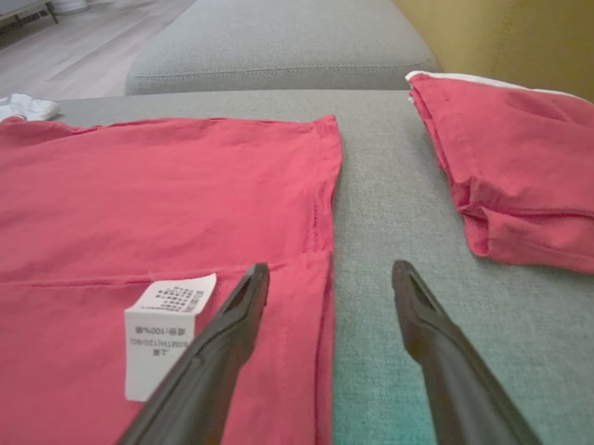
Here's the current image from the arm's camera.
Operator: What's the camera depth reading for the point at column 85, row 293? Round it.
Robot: Depth: 6 inches.
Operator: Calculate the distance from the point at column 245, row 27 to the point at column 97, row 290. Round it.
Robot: I get 22 inches.
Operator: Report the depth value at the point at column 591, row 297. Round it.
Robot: 5 inches.
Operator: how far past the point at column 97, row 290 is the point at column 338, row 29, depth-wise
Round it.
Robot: 15 inches more distance.
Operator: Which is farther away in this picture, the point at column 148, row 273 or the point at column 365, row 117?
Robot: Looks like the point at column 365, row 117.
